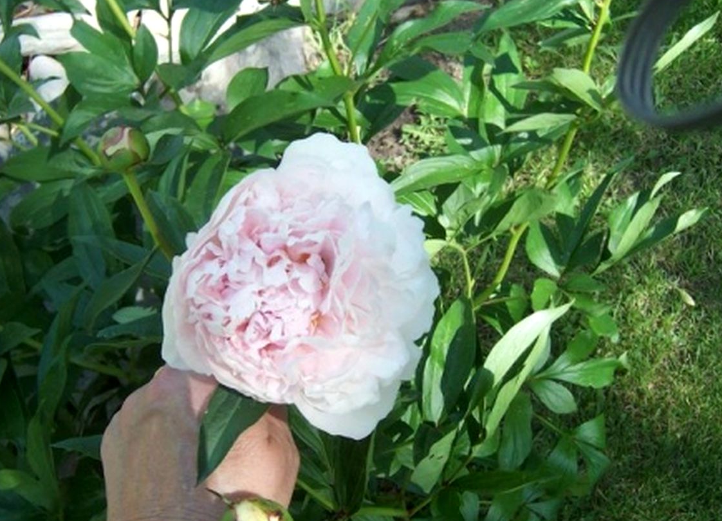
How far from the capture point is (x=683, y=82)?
7.20 feet

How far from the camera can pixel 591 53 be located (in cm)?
141

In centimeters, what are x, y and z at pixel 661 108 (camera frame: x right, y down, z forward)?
(60, -30, 215)

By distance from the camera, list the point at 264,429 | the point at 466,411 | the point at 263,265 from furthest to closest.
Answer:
the point at 466,411
the point at 264,429
the point at 263,265

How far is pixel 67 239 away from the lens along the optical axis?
144 cm

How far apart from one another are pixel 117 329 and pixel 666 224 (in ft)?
2.54

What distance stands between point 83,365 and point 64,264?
0.15 m

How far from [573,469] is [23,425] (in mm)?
700

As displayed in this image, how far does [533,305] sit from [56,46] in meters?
1.27

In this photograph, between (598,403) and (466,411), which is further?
(598,403)

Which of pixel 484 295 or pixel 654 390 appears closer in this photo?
pixel 484 295

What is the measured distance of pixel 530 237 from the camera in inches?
58.8

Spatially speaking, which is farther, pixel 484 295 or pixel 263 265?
pixel 484 295

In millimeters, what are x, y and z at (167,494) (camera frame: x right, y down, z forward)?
(-169, 205, 942)

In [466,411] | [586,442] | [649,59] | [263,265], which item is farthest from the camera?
[586,442]

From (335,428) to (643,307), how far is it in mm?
1228

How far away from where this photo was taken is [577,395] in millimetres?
1885

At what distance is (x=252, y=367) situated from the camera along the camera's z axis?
822mm

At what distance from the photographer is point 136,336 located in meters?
1.18

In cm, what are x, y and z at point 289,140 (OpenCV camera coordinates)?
(-9, -15, 137)

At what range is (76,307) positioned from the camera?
4.22ft

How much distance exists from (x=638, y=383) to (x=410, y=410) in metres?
0.72

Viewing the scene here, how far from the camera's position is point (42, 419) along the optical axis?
1.22 m
